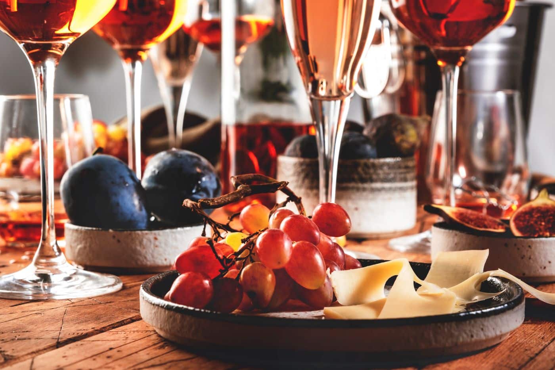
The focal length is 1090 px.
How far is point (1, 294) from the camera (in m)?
0.638
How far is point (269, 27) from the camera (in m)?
1.074
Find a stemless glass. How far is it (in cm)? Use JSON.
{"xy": [483, 152], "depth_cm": 103.8}
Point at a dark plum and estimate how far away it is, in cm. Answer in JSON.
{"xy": [104, 194], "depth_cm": 70.4}
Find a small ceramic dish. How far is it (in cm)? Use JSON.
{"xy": [336, 332], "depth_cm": 50.2}
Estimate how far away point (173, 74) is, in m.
1.485
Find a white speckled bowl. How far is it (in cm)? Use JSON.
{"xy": [126, 247], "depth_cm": 70.1}
